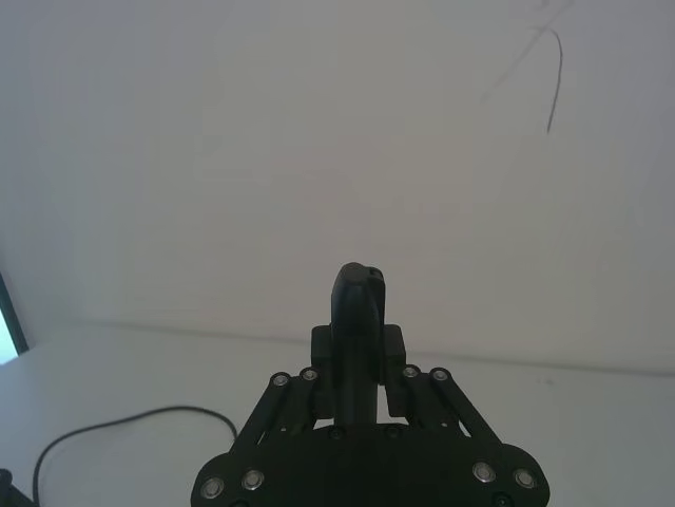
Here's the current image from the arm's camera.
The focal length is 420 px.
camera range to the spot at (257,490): 9.6 centimetres
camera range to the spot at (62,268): 80.0 centimetres
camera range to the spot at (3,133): 72.2 centimetres
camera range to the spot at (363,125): 53.1 centimetres
